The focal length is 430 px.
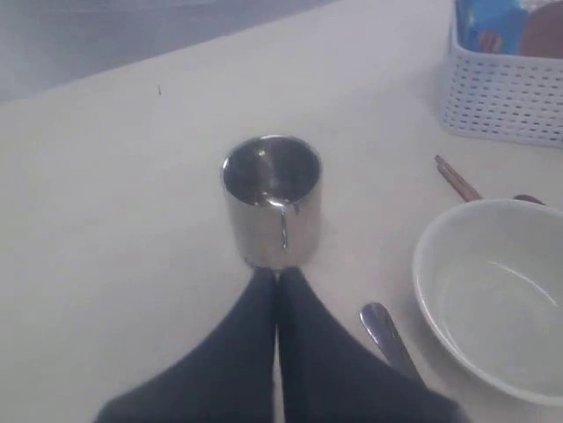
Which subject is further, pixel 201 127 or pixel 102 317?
pixel 201 127

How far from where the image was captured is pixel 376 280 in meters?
0.314

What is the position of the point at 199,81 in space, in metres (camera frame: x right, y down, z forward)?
(-0.092, -0.125, 0.493)

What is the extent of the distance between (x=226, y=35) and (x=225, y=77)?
97mm

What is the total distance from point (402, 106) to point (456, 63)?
0.331 ft

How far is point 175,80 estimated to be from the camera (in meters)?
0.496

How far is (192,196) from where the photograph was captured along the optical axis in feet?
1.229

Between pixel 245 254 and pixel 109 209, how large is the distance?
13.6 cm

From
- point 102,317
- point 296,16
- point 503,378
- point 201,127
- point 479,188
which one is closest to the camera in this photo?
point 503,378

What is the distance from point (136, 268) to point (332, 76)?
0.298 metres

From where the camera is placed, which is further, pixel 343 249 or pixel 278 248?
pixel 343 249

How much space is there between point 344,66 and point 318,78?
39 mm

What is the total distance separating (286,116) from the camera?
444 mm

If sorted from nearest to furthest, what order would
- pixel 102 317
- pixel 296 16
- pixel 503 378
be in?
1. pixel 503 378
2. pixel 102 317
3. pixel 296 16

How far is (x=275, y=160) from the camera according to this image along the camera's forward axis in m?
0.302

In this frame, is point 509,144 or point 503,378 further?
point 509,144

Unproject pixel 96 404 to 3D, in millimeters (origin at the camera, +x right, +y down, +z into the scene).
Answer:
(-112, 129, 266)

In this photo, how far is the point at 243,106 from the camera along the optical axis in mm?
459

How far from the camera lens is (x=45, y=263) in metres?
0.336

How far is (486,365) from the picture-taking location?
0.868ft

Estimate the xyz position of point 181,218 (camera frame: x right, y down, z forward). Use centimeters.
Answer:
(-8.2, 2.2, 35.9)

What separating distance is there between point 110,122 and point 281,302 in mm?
409

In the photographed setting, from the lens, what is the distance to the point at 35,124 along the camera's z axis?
0.453 m
